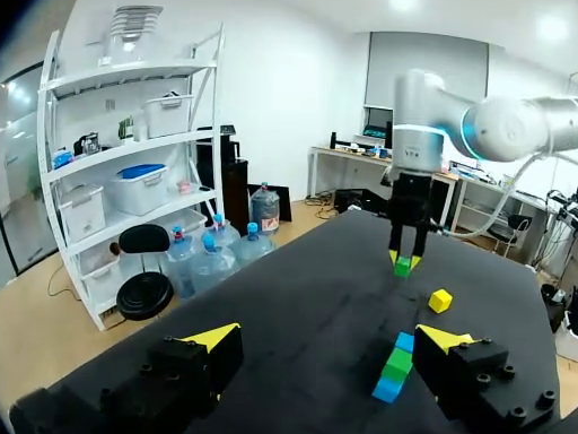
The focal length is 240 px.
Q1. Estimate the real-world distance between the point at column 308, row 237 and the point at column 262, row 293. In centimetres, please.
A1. 24.6 cm or so.

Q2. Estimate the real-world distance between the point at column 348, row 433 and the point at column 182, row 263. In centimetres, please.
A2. 121.7 cm or so.

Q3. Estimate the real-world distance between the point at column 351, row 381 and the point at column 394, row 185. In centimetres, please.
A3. 33.3 cm or so.

